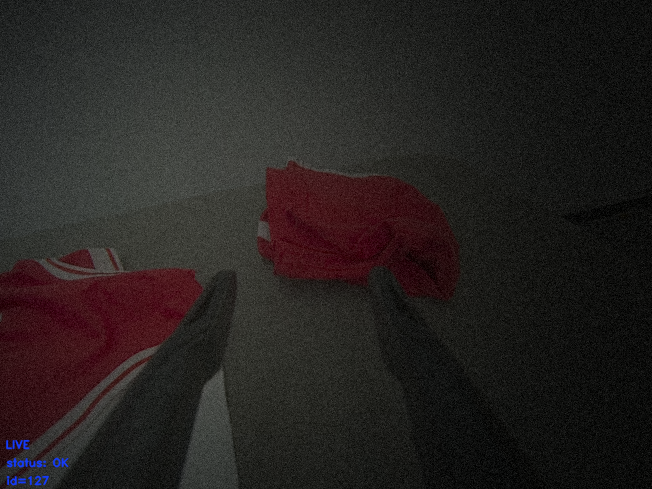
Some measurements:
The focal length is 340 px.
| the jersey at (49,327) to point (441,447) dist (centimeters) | 27 |
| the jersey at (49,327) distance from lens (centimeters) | 22 |
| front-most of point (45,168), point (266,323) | point (266,323) |
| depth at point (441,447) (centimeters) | 6 |
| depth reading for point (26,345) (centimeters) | 21 |
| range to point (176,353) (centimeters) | 8 |
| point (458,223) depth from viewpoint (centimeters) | 34 |
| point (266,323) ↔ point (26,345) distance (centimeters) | 16 |
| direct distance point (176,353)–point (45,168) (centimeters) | 66 |
